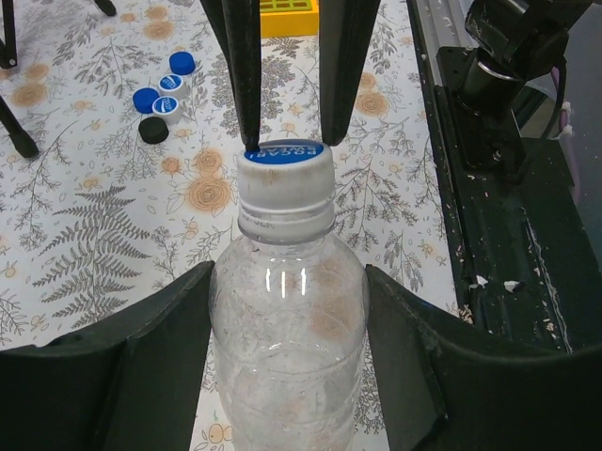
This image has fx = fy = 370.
<question>With pixel rows counted downward from the top edge, which has the larger row number, the bottle at pixel (289, 290) or the black cap at pixel (153, 131)?</question>
<answer>the bottle</answer>
<question>Which half of a mirrored copy of this photo contains the black cap at pixel (153, 131), left or right?</question>
<answer>right</answer>
<question>Would sliding the yellow block at pixel (289, 23) leftward in the image start closing the horizontal gap to the black cap at pixel (153, 131)?</question>
<answer>yes</answer>
